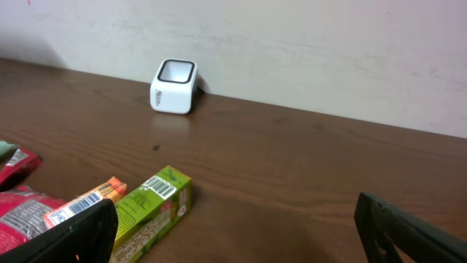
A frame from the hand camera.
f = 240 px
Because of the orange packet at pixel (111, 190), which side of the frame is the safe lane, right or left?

right

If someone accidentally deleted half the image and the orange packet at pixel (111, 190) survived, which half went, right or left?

right

